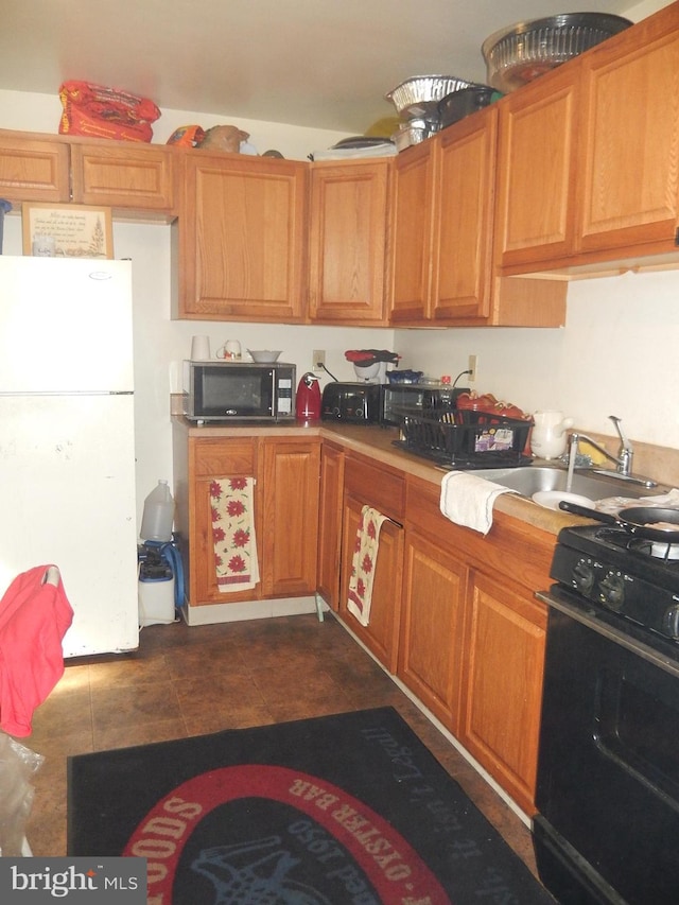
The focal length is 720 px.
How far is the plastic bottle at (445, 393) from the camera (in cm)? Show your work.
Edge pixels: (446, 375), (446, 407)
Physical span ~ 13.7 cm
Span in pixels = 407 - 375 = 32 px
Distance = focal length * physical span / span in pixels = 720 * 13.7 / 32 = 308.2 cm
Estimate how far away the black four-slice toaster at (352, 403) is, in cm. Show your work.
Edge pixels: (321, 401), (383, 405)
Physical span ~ 29.5 cm
Span in pixels = sqrt((383 - 321)**2 + (405 - 401)**2) = 62 px
Distance = focal length * physical span / span in pixels = 720 * 29.5 / 62 = 342.6 cm
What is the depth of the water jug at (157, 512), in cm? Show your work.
Edge pixels: (162, 481), (155, 542)
Physical span ~ 30.2 cm
Span in pixels = sqrt((162 - 155)**2 + (542 - 481)**2) = 61 px
Distance = focal length * physical span / span in pixels = 720 * 30.2 / 61 = 356.5 cm
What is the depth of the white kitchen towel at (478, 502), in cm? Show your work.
Edge pixels: (439, 510), (518, 493)
Physical span ~ 22.7 cm
Span in pixels = sqrt((518 - 439)**2 + (510 - 493)**2) = 81 px
Distance = focal length * physical span / span in pixels = 720 * 22.7 / 81 = 201.8 cm
